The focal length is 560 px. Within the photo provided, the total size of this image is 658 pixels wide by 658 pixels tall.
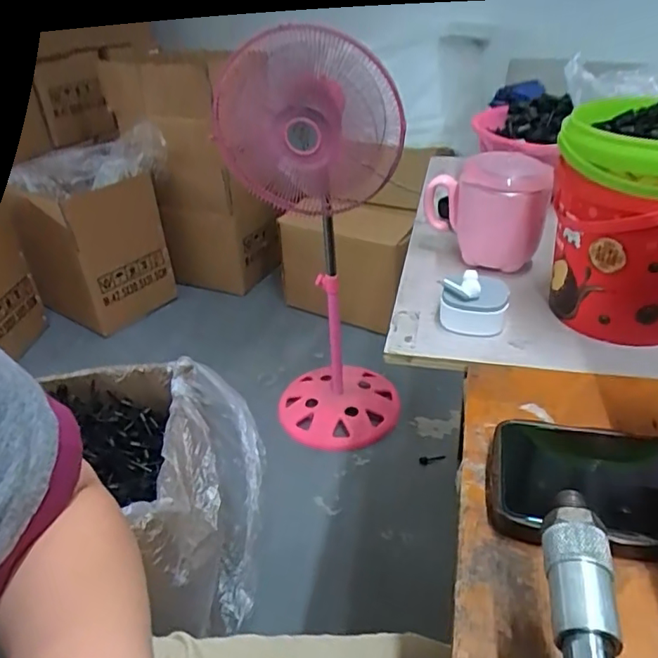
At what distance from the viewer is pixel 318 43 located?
974mm

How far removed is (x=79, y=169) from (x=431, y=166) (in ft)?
4.840

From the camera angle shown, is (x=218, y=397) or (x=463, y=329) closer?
(x=463, y=329)

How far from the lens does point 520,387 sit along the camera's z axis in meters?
0.393

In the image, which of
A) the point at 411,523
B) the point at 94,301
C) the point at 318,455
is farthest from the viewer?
the point at 94,301

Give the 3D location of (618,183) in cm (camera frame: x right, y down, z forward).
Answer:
(18.6, -9.3, 36.2)

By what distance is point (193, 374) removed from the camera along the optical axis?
34.57 inches

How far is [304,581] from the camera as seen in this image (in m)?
1.148

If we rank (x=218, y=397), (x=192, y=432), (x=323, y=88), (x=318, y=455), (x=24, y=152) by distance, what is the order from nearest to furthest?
(x=192, y=432) < (x=218, y=397) < (x=323, y=88) < (x=318, y=455) < (x=24, y=152)

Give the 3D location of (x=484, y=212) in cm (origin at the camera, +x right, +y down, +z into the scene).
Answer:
(14.2, -10.6, 51.3)

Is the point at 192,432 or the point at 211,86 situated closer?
the point at 192,432

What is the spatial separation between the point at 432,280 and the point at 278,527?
33.02 inches

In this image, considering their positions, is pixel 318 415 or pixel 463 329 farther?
pixel 318 415

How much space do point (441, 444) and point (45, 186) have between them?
1.510 m

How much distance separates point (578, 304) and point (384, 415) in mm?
977

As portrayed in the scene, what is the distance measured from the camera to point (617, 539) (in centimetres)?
27.6

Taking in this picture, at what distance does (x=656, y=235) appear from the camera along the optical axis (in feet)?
1.221

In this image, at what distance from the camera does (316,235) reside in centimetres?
155.1

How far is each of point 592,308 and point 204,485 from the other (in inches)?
20.95

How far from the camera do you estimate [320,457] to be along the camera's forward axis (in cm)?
132.2

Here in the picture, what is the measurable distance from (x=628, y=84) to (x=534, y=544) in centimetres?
41.8

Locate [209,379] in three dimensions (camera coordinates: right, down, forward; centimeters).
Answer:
(-19.5, 8.2, 91.8)

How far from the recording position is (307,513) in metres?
1.196
